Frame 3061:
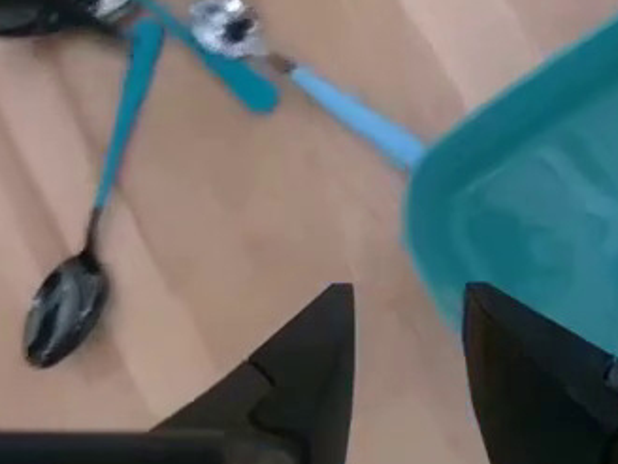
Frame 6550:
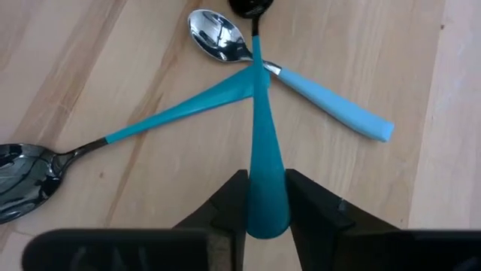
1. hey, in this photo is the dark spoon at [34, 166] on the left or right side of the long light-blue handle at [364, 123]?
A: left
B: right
A
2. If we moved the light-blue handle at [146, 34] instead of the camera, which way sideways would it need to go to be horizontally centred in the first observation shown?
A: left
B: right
B
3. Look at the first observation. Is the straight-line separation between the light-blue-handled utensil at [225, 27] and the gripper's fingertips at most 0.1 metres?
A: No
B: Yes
A
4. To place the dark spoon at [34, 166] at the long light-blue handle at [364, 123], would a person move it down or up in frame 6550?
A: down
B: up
B
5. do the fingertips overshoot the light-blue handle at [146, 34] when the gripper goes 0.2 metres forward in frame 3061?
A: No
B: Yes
A
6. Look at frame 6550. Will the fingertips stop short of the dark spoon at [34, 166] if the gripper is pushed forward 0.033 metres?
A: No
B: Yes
A
